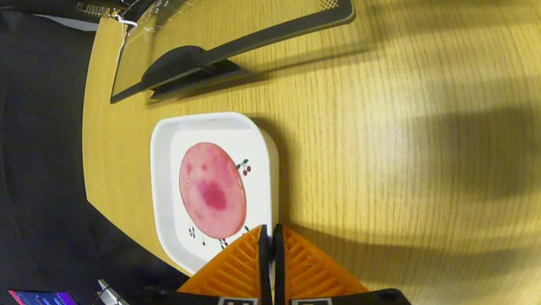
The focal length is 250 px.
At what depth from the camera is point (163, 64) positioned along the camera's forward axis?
157 mm

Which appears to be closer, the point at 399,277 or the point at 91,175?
the point at 399,277

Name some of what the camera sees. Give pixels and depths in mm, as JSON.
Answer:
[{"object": "wooden table", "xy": [433, 77], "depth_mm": 103}, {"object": "white rounded-square plate", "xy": [164, 185], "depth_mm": 219}, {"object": "food", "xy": [212, 190], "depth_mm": 187}]

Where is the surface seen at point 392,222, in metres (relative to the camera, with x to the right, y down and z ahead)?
(0.068, 0.047, 0.126)

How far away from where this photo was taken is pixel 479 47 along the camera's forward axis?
8.2 centimetres

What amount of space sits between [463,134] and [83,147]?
0.755 metres

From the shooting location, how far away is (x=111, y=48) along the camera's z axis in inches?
14.38

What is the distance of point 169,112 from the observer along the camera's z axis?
0.786ft

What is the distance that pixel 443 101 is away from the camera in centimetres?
10.2

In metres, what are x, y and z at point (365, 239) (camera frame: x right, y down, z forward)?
(0.056, 0.061, 0.136)

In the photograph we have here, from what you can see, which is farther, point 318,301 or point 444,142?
point 444,142

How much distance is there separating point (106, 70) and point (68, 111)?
476 millimetres

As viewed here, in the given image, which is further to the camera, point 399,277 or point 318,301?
point 399,277

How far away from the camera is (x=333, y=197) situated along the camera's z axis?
0.147 meters

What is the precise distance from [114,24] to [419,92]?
20.20 inches

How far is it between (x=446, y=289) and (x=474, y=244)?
0.040 metres

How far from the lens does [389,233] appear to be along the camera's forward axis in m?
0.127

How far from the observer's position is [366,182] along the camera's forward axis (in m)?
0.134
